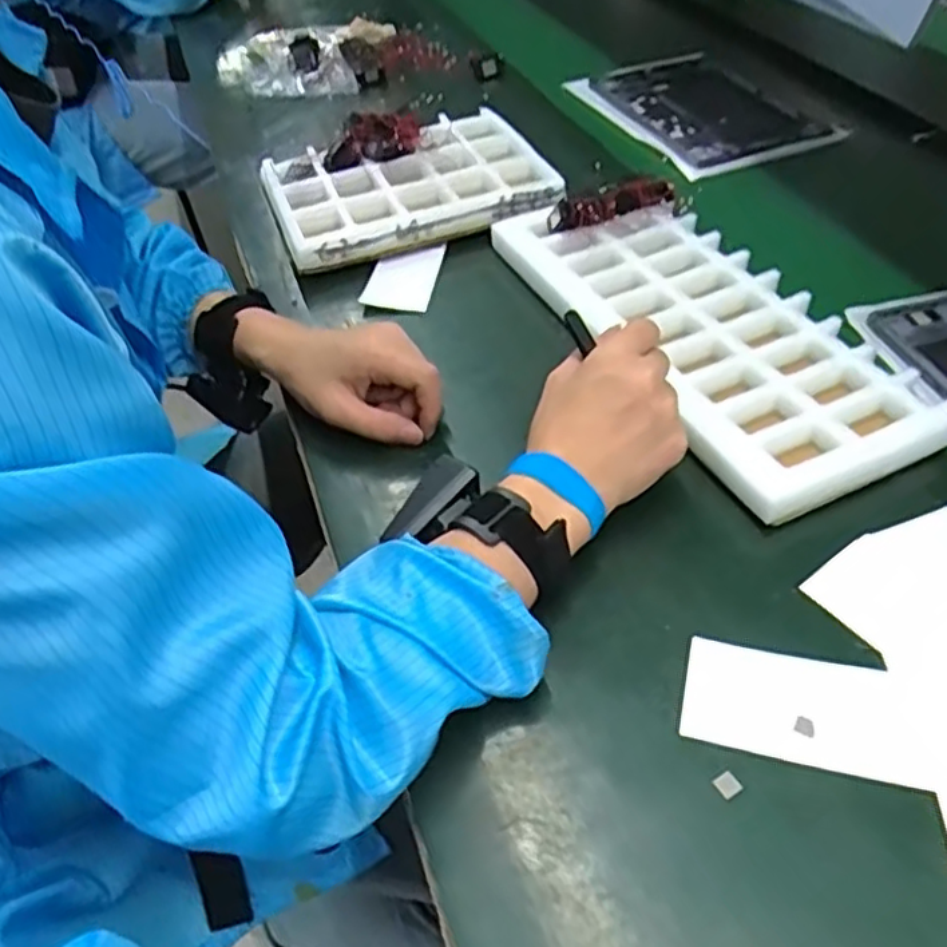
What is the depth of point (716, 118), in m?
0.919
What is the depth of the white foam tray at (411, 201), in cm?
77.8
